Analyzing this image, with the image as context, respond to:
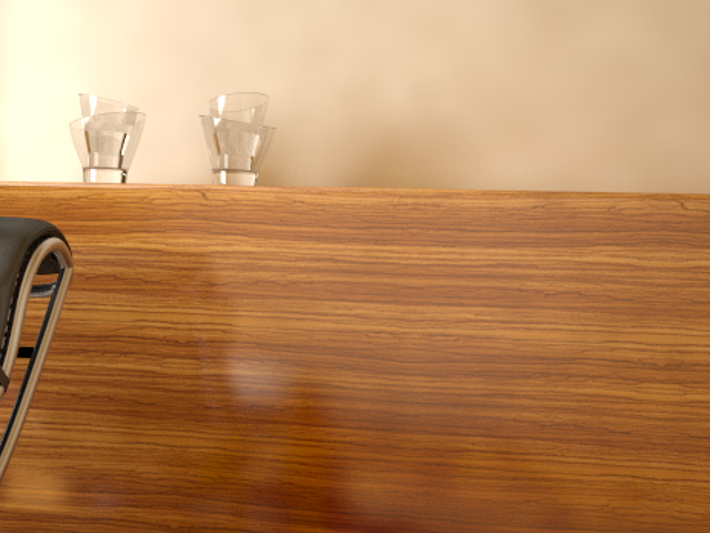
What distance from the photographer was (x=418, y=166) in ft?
9.38

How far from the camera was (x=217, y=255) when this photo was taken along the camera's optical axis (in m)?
2.47

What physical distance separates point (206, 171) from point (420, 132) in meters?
0.47

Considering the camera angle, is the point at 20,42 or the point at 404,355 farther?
the point at 20,42

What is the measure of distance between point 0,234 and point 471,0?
1.29 metres

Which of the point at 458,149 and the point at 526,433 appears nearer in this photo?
the point at 526,433

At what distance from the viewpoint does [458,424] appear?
2388mm

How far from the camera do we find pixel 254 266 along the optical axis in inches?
96.6

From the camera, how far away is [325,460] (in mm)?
2420

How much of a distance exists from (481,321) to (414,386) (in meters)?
0.16

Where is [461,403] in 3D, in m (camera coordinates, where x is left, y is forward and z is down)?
(-0.18, 2.39, 0.24)

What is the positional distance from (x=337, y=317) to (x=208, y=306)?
0.24 m

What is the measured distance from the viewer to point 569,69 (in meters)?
2.82

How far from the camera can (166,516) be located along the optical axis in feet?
8.07

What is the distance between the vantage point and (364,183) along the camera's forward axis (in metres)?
2.88

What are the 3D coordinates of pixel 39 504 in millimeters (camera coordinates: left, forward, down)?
(587, 2498, 443)

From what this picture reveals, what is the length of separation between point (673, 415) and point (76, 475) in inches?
41.9

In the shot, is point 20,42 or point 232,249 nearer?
point 232,249

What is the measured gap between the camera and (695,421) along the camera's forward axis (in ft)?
7.64

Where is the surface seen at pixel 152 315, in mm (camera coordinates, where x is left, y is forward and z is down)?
(372, 2481, 91)

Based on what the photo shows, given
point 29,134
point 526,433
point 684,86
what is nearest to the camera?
point 526,433

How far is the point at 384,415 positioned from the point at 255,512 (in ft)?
0.95

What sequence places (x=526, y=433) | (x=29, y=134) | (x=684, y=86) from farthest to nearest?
(x=29, y=134) > (x=684, y=86) > (x=526, y=433)
